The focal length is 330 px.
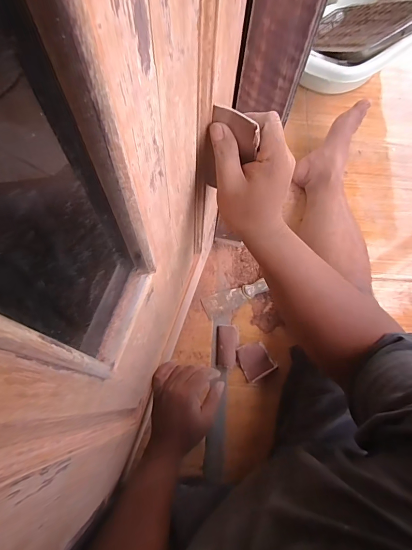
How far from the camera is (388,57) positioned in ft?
2.633

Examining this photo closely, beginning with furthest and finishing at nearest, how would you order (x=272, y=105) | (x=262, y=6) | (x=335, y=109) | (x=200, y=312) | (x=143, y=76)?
(x=335, y=109)
(x=200, y=312)
(x=272, y=105)
(x=262, y=6)
(x=143, y=76)

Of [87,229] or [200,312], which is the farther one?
[200,312]

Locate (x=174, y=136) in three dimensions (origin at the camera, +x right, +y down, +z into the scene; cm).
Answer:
(-2.3, -9.9, 23.4)

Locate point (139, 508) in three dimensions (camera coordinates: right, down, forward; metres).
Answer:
(-0.084, 0.292, 0.411)

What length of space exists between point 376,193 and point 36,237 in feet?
2.903

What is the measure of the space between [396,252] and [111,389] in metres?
0.743

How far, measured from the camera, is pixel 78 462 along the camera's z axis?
239 millimetres

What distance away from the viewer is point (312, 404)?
53.1cm

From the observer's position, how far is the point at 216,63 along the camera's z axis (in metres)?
0.264

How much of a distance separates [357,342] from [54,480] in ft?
1.029

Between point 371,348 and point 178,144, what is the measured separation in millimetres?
292

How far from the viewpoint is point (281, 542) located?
0.801 feet

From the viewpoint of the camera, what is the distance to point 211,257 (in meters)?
0.721

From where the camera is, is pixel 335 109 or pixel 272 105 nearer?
pixel 272 105

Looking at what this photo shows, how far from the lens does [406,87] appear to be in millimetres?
957

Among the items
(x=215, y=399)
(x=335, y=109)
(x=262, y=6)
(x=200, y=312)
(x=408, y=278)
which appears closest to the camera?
(x=262, y=6)

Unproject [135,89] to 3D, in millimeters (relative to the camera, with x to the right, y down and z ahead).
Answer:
(-33, -86, 152)

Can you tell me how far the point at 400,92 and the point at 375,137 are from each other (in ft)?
0.700

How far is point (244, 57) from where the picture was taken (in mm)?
346

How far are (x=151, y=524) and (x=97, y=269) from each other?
36.3 centimetres

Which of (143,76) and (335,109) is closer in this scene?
(143,76)

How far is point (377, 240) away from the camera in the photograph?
78.9cm
